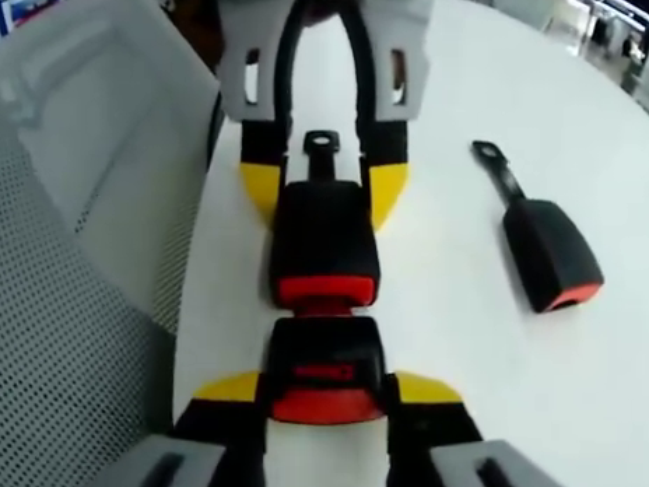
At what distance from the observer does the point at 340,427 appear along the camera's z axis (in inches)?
4.54

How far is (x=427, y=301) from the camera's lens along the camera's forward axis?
150mm

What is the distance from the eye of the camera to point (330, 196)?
15.8 centimetres

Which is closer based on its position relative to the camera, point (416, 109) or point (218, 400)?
point (218, 400)

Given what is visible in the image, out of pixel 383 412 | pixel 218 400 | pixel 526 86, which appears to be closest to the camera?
pixel 218 400

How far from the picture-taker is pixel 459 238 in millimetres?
172

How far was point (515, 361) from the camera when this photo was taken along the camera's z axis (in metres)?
0.126

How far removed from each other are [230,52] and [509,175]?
0.210 m

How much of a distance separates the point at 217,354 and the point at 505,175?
0.233 m

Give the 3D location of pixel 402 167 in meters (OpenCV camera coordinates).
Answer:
(0.039, -0.038, 0.140)

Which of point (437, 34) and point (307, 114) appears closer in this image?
point (307, 114)

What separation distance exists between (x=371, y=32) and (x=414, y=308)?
134mm

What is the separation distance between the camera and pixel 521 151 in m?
0.228

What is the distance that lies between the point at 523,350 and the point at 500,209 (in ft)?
0.337

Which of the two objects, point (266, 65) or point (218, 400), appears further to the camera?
point (266, 65)

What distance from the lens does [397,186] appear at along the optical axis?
147 mm

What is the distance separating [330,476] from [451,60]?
50.1 centimetres

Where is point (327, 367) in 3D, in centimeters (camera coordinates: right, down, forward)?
(0.2, 4.8, 10.8)

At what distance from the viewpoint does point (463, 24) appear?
22.46 inches

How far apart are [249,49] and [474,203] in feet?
0.561

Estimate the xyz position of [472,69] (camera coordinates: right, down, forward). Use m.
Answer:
(0.221, -0.260, 0.345)

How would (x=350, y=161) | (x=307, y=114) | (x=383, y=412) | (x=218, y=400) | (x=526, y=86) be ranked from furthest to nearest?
(x=526, y=86), (x=307, y=114), (x=350, y=161), (x=383, y=412), (x=218, y=400)

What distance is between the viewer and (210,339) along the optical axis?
0.140m
